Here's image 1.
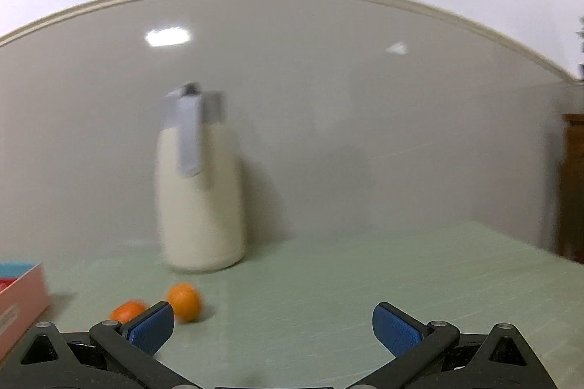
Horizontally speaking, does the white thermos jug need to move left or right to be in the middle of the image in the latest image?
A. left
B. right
B.
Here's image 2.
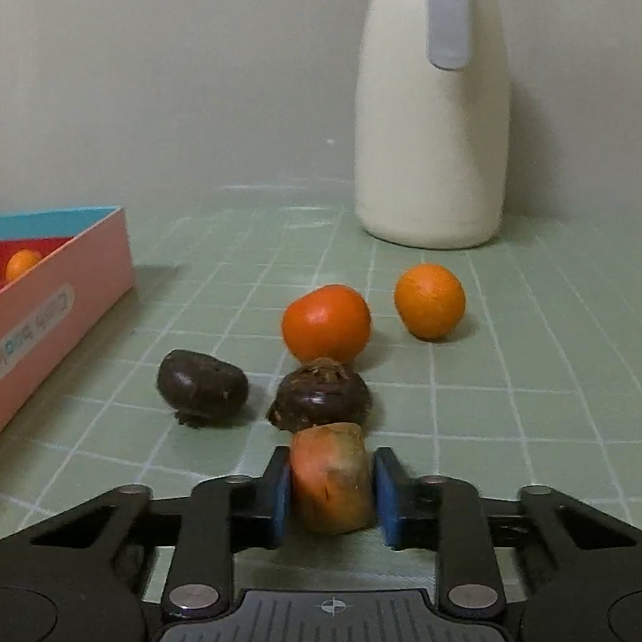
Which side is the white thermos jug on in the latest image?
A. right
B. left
A.
